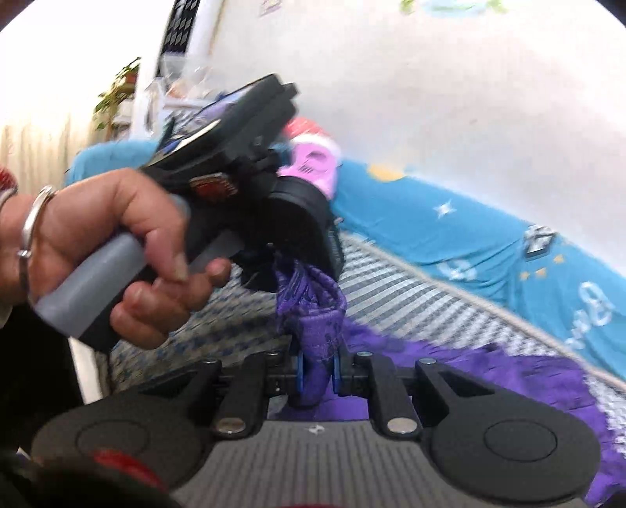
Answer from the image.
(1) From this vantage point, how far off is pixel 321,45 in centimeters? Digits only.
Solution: 77.9
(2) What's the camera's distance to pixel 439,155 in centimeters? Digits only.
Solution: 61.8
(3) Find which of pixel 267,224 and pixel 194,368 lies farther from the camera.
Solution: pixel 267,224
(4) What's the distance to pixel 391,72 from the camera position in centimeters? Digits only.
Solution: 64.6
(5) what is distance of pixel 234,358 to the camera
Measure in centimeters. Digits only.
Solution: 27.8
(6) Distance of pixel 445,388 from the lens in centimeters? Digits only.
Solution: 6.9
